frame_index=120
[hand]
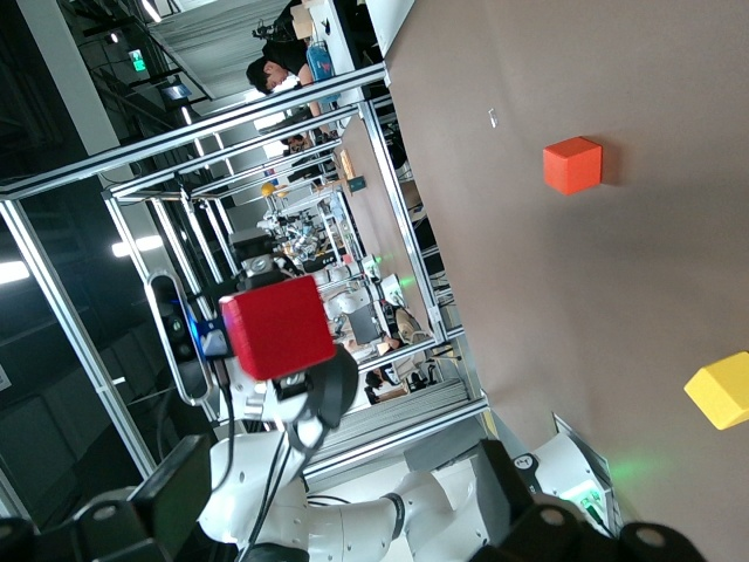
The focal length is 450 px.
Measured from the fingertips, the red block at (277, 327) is 12.7 cm away.
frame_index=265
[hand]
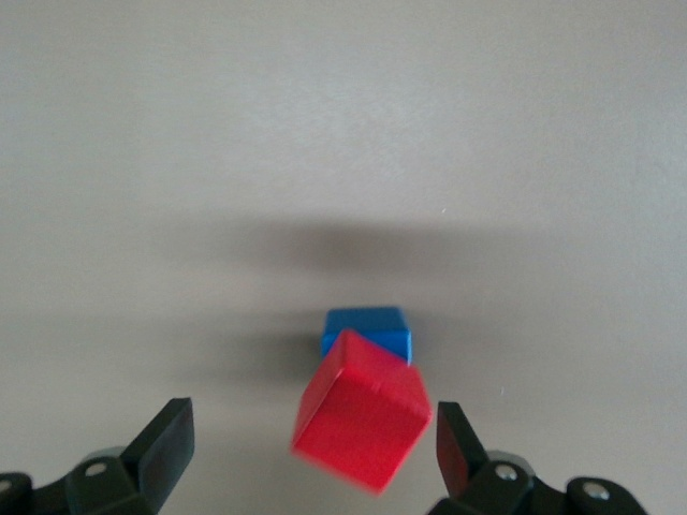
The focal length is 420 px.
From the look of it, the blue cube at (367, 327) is 24.0 cm from the camera.
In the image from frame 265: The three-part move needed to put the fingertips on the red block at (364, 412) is 1.9 cm to the right, 0.9 cm down and 1.5 cm forward.
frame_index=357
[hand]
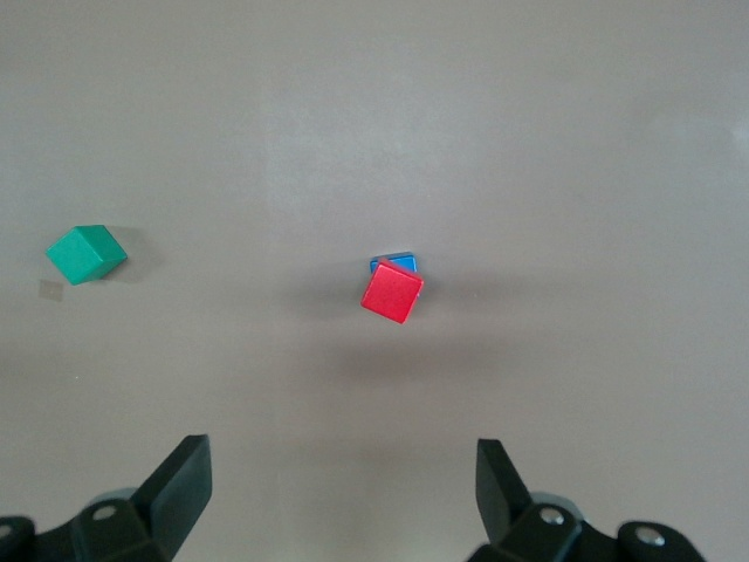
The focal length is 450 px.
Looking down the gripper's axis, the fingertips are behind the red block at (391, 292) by 29.1 cm.
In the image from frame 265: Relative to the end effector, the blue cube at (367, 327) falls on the right.
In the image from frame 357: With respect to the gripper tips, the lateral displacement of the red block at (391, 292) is 2.7 cm to the right.
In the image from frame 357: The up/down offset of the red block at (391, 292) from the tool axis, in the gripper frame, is 1.7 cm up.
